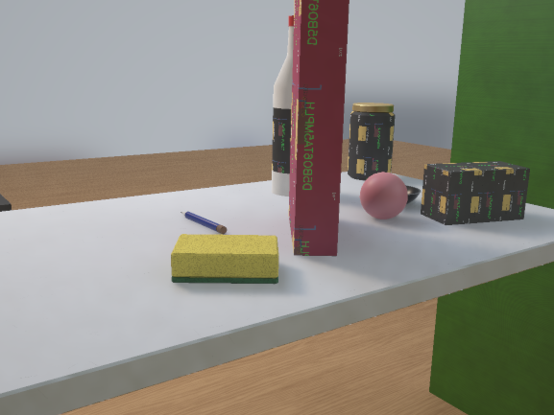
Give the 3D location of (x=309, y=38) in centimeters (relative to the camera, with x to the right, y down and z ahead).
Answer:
(3.6, -18.6, 64.5)

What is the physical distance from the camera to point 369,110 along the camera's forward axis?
1133 mm

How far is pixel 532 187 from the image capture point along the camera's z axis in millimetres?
1299

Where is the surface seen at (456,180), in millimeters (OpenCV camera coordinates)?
(257, -38, 841)

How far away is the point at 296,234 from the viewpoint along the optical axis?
699 millimetres

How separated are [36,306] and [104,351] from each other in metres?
0.12

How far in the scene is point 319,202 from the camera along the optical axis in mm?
690

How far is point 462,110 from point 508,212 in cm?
60.2

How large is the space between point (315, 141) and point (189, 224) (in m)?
0.25

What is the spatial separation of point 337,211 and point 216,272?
170 mm

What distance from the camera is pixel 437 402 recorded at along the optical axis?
1580 millimetres

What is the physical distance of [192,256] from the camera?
604 millimetres

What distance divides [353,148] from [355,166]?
36 millimetres

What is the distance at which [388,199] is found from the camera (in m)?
0.84

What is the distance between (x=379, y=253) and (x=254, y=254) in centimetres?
18.8

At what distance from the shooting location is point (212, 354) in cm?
49.8

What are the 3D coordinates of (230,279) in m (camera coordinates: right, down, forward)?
(-0.048, 0.075, 0.611)

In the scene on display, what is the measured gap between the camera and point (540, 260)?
2.541 feet
